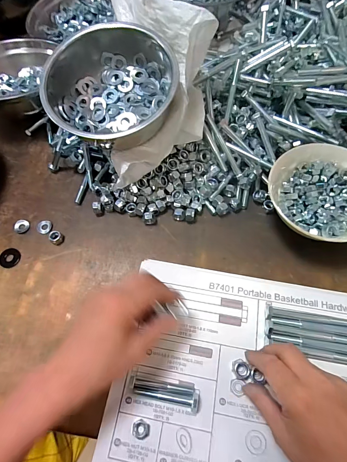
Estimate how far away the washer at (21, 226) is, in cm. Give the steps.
Edges: (13, 226), (30, 226)
Real size ≈ 2.4 cm
Size in the image = 30 - 13 = 17 px
Focal length ≈ 280 px
Depth = focal length * real size / size in the image = 280 * 2.4 / 17 = 39.5 cm
